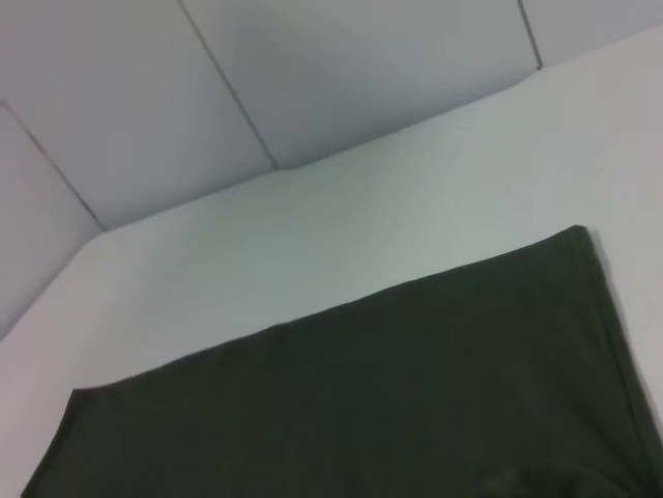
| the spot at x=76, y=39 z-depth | 34.4 inches |
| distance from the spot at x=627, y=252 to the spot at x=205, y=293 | 17.8 inches |
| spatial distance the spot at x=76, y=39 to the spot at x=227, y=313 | 19.2 inches |
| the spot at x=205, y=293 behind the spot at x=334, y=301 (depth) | 5.7 inches |
